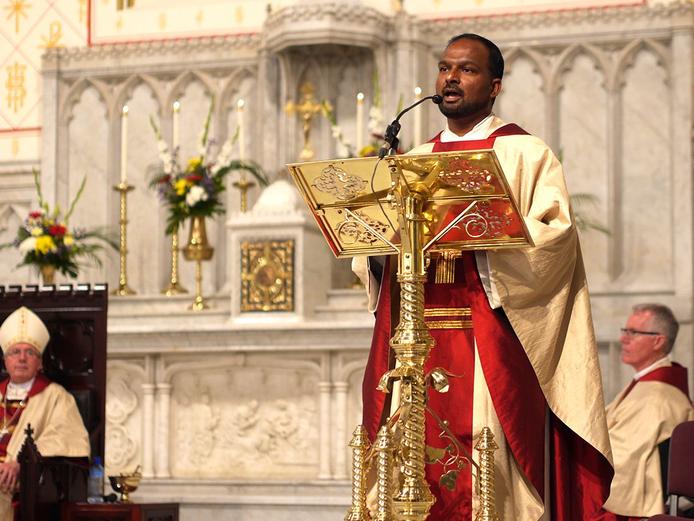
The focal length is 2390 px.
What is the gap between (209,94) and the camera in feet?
60.5

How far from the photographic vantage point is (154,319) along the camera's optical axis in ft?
52.9

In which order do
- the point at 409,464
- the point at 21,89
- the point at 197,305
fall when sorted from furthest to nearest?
the point at 21,89 > the point at 197,305 > the point at 409,464

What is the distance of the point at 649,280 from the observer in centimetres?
1624

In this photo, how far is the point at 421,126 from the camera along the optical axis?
1682 centimetres

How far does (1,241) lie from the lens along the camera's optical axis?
19144mm

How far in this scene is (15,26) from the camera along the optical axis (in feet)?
64.7

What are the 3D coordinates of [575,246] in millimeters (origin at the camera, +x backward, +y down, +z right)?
(-7566, -45, 724)

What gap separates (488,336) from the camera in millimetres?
7404

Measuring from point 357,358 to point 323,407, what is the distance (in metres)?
0.35

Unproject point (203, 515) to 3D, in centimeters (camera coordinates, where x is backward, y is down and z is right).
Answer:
(-1423, 151, -86)

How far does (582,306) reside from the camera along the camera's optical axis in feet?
25.3

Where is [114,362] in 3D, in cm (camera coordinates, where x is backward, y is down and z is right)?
(-1524, 65, -148)

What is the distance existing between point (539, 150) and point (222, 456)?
725 centimetres

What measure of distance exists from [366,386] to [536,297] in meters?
0.71

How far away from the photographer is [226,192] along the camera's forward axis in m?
18.1

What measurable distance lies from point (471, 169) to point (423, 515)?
968mm

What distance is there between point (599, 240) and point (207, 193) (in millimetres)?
2747

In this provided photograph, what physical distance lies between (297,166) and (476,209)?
20.8 inches

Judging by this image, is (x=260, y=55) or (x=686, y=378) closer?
(x=686, y=378)

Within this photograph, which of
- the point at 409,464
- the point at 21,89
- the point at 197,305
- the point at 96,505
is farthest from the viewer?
the point at 21,89

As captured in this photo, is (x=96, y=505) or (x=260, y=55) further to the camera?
(x=260, y=55)

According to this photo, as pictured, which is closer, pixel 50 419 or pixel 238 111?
pixel 50 419
